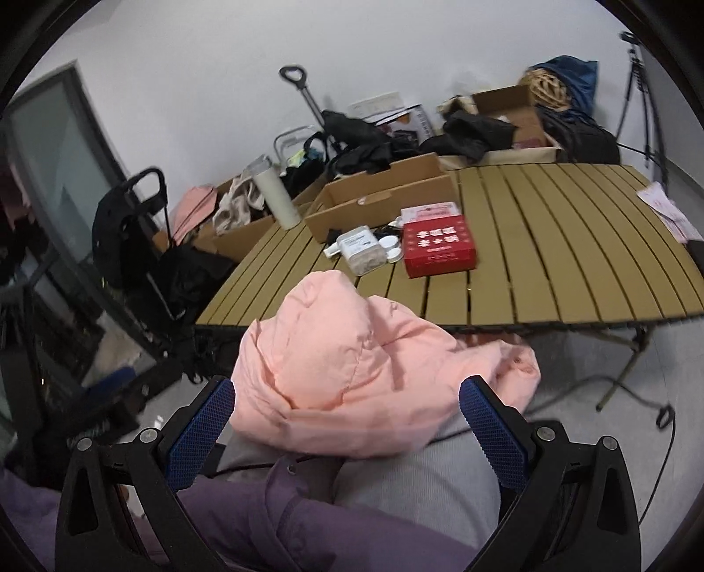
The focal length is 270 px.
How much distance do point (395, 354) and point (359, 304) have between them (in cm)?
7.1

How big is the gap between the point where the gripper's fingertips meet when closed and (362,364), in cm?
11.1

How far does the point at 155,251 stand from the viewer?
3.205 feet

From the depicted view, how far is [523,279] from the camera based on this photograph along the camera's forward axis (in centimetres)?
30.3

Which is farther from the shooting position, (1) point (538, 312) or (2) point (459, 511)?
(1) point (538, 312)

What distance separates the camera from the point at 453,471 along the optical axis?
18.5 centimetres

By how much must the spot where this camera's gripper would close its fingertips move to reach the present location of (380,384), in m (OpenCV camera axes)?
(0.028, 0.040, 0.100)

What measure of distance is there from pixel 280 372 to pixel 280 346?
0.105 ft

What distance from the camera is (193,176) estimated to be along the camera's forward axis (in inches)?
59.73

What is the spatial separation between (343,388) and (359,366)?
2.5 cm

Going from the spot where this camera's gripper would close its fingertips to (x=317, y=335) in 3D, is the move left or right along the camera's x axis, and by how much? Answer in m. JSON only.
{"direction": "left", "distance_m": 0.029}

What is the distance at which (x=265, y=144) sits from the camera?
1261 mm

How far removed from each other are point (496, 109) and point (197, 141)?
164.2cm

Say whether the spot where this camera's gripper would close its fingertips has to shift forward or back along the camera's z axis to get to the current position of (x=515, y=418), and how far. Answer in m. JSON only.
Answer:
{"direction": "back", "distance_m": 0.057}

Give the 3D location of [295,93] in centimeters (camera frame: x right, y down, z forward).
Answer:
(-24.6, -98.8, 102.4)

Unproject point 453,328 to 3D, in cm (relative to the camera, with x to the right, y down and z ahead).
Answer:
(12.6, 3.6, 30.2)

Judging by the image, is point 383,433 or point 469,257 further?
point 469,257

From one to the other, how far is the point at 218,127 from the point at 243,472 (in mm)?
1680

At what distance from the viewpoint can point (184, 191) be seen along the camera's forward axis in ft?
5.067

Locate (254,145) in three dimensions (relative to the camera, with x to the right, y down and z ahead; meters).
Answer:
(-0.513, -0.852, 1.280)

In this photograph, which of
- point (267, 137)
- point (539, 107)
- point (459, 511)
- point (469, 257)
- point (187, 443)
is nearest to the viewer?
point (187, 443)

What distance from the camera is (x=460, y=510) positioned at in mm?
154

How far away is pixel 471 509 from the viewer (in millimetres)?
154

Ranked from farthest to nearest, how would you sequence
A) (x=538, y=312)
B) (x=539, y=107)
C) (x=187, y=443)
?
(x=539, y=107) > (x=538, y=312) > (x=187, y=443)

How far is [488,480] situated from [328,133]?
115.0 centimetres

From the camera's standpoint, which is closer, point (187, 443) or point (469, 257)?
point (187, 443)

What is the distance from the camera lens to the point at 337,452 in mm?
219
